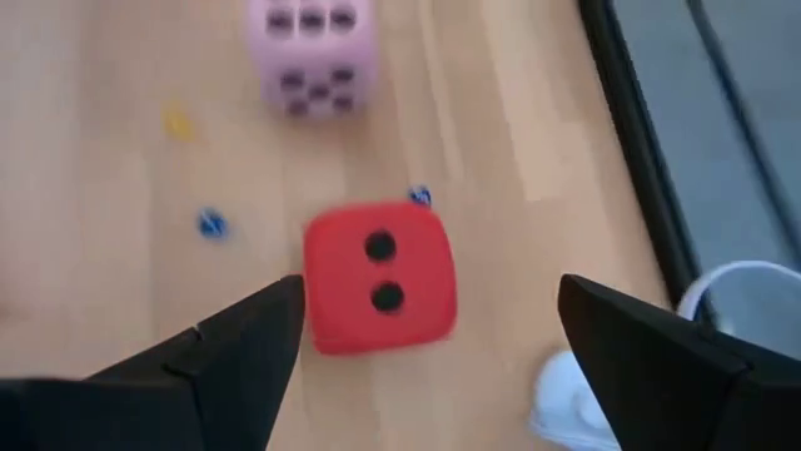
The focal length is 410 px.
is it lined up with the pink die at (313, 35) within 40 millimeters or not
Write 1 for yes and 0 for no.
0
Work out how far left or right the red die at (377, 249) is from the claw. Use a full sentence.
The left-right offset of the red die at (377, 249) with respect to the end effector is 2.2 centimeters left.
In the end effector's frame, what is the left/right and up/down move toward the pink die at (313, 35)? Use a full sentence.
The sideways and vertical offset from the gripper's axis to the pink die at (313, 35) is 6.2 centimeters left and 7.6 centimeters up.
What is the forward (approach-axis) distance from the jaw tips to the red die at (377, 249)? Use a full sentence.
Looking down the gripper's axis, the fingertips are behind the red die at (377, 249) by 10.3 centimeters.
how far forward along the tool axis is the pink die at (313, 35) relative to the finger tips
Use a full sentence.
Projected onto the approach axis, the distance from the fingertips to the pink die at (313, 35) comes to 17.4 centimeters.
